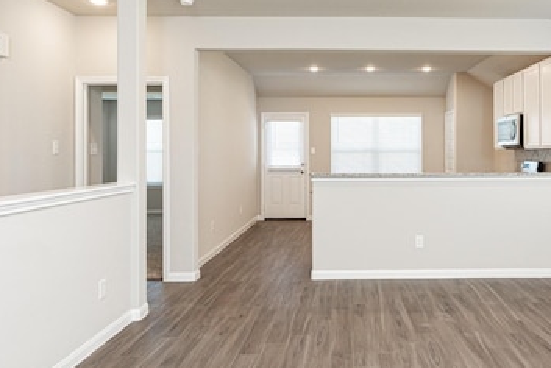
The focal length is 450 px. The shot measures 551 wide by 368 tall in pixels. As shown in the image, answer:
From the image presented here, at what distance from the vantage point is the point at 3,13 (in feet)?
12.0

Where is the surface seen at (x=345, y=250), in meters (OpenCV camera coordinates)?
(0.70, 0.63, 4.37)

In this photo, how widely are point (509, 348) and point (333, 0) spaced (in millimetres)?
2911

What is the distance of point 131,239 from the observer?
3.57m

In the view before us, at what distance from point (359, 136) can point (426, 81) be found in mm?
1580

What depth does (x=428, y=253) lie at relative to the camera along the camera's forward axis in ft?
13.9

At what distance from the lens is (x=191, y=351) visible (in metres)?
2.97

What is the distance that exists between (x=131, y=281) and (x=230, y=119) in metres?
3.10

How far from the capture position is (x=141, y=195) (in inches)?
142

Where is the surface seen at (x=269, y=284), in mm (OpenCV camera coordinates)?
(-21, 913, 4325)

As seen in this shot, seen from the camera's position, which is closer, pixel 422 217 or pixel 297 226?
pixel 422 217

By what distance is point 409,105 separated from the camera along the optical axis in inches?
312

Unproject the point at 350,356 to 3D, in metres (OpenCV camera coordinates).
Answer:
(0.46, 1.01, 2.72)

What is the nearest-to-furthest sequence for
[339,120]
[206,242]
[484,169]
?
[206,242] < [484,169] < [339,120]

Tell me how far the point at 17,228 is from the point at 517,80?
5.05 metres

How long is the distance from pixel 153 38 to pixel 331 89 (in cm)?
404

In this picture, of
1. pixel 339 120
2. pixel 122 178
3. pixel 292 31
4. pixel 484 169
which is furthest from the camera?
pixel 339 120

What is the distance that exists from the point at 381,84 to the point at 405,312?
5.05 meters

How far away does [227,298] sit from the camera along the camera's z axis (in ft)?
13.0

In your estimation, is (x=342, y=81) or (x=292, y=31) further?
(x=342, y=81)

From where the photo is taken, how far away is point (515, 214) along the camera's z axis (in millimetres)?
4081

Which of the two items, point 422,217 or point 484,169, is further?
point 484,169

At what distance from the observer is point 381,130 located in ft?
26.5
